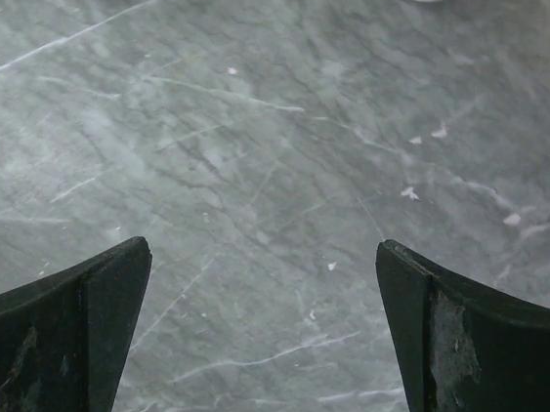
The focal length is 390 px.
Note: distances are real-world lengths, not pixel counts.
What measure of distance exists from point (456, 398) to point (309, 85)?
179mm

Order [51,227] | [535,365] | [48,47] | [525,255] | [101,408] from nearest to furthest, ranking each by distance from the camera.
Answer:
[535,365] < [101,408] < [48,47] < [51,227] < [525,255]

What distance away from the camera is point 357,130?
230 mm

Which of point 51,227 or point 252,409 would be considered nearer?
point 51,227

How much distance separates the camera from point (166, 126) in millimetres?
223

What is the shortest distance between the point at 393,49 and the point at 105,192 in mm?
189

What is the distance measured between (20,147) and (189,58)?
11.1cm

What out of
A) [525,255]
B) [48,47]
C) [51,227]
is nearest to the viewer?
[48,47]

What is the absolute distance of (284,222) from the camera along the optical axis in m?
0.239

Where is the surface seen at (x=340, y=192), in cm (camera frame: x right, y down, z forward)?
(4.0, -0.8, 23.7)

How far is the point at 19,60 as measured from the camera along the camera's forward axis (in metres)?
0.211

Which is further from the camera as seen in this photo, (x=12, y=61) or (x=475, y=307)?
(x=12, y=61)

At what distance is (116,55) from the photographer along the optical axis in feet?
0.700

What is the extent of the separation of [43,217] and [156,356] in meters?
0.113

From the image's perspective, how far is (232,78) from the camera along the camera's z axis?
0.721ft

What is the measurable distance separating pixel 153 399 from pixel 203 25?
240 mm

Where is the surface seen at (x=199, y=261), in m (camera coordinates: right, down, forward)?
(-0.047, 0.034, 0.241)

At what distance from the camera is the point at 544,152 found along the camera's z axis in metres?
0.240

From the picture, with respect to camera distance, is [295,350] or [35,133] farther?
[295,350]

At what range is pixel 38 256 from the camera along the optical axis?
23.4cm

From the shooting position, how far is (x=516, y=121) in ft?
0.770

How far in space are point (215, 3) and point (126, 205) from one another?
0.417 ft

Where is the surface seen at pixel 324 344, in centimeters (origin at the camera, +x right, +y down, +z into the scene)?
(3.3, 9.3, 25.8)
